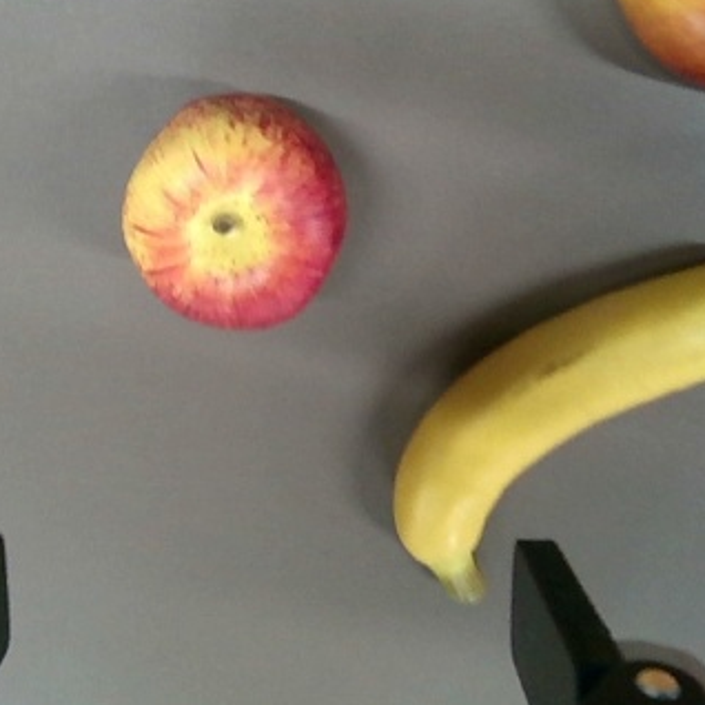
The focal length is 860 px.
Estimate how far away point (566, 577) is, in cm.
13.5
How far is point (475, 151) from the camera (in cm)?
31.8
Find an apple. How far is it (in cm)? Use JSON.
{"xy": [233, 200], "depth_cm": 26.2}
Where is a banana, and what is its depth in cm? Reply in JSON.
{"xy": [657, 338], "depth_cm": 30.4}
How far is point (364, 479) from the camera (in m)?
0.368
